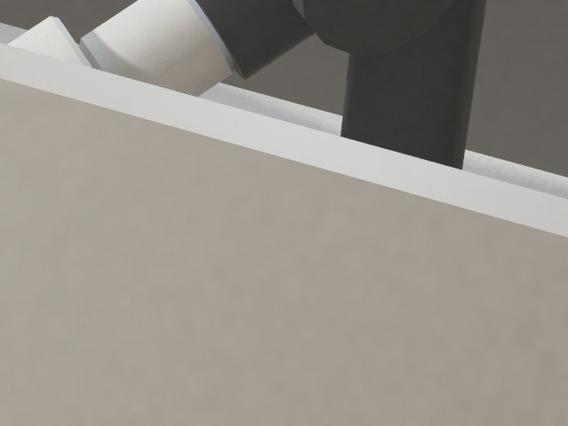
### camera to pixel (335, 52) distance pls
[centimeters] Just the number.
353

### Find the difference in distance from the camera, pixel (492, 46) versus pixel (165, 46). [centimeters] Just the number.
274

### Which would the camera see as farther away: pixel (47, 3) or pixel (460, 40)?
pixel (47, 3)

### What is the distance between the camera and pixel (508, 90), in centimeters? Just the number.
347

### distance camera pixel (46, 191)
[centimeters] Just the number.
66

### Say how far pixel (46, 191) is from pixel (165, 46). [centimeters] Just the number.
20

